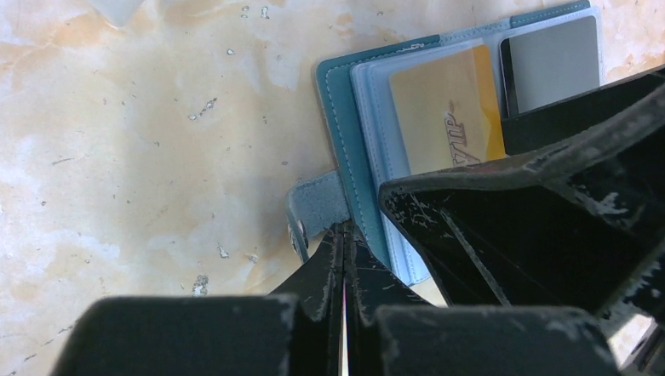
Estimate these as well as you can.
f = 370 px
distance from camera to the spot at (453,338)?
[a] 6.8 cm
[b] 3.2 cm
[c] 0.7 cm
[d] 1.5 cm
Answer: b
From this vantage point, how far off is the spot at (501,142)?
[a] 11.3 cm
[b] 16.4 cm
[c] 34.3 cm
[d] 23.7 cm
Answer: b
Estimate depth: the spot at (444,96).
[a] 4.9 cm
[b] 15.2 cm
[c] 8.6 cm
[d] 2.8 cm
Answer: b
From the camera, how far is the spot at (507,243)?
[a] 9.1 cm
[b] 4.8 cm
Answer: a
